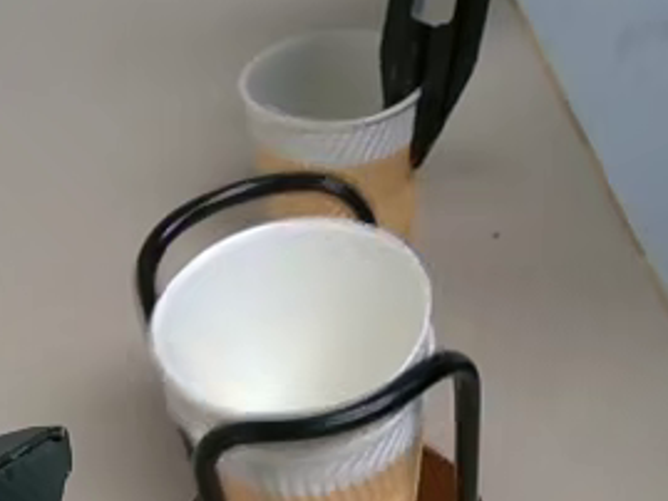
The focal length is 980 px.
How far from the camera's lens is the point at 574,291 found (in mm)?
401

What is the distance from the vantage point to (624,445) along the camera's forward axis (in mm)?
340

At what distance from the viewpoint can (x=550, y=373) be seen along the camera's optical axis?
0.370 meters

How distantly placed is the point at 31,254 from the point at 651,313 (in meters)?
0.269

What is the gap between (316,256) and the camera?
0.273 metres

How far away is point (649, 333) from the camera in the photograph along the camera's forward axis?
0.381 metres

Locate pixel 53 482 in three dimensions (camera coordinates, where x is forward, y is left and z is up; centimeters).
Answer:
(9.5, 2.8, -2.3)

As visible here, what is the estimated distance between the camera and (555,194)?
0.444 m

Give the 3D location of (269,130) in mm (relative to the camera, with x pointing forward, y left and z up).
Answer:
(365, 24, 43)

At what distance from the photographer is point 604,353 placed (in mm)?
375

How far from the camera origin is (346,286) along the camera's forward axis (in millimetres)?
270

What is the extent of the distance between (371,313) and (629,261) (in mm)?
183

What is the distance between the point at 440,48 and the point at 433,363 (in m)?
0.157

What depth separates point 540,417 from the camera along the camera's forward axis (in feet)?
1.157

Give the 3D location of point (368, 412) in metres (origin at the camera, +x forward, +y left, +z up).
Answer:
(0.219, -0.008, -0.037)
